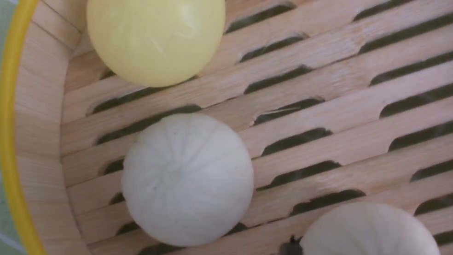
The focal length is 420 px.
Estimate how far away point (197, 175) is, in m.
0.15
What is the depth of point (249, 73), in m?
0.18
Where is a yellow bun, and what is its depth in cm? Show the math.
Location: (155, 36)
Opposite edges: (93, 43), (218, 43)
Size in pixels = 218 − 93 = 125 px
Physical size ≈ 5.1 cm
Distance = focal length × physical size ÷ size in pixels = 420 × 5.1 ÷ 125 = 17.1 cm
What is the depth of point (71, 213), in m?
0.19
